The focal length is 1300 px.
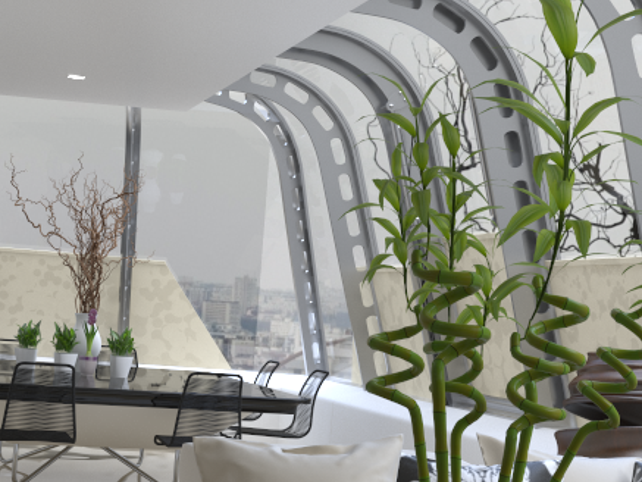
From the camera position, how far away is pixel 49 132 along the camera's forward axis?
12.0 m

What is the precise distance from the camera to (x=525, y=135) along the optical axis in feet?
25.6

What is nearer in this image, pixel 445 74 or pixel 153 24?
pixel 153 24

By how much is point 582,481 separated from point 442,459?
1.96 meters

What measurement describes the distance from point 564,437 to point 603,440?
0.20m

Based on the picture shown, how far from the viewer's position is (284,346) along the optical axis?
1260 cm

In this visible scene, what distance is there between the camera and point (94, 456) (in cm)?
1084

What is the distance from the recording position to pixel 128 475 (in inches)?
385

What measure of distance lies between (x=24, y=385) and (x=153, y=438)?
1.42 meters

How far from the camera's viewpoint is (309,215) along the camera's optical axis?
1219 cm

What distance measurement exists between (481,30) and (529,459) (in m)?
4.26

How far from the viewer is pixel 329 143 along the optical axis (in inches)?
420

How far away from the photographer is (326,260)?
11959 millimetres

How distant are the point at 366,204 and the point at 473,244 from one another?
204 millimetres

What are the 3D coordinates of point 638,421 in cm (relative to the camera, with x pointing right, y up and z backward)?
(142, -80, -575)

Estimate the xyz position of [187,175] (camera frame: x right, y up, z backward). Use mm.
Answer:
(-1234, 598, -12189)

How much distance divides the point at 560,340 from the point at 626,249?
1.01 m

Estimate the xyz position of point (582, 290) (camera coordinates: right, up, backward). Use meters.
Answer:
(1.50, -0.28, -7.41)

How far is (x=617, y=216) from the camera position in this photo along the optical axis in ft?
23.1
